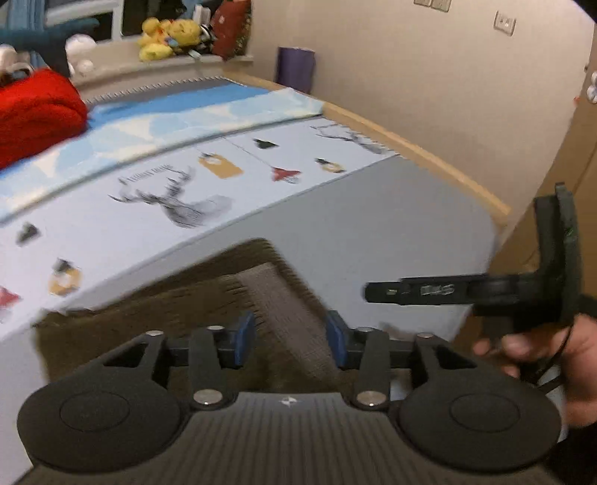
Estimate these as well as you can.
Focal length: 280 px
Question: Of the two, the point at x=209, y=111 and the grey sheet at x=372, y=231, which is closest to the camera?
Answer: It's the grey sheet at x=372, y=231.

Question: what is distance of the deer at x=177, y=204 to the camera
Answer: Depth: 49.2 cm.

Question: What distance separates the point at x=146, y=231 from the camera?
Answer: It's about 42.9 cm away.

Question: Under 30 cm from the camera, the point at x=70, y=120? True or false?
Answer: false

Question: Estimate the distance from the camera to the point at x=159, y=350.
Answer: Looks like 8.0 cm.

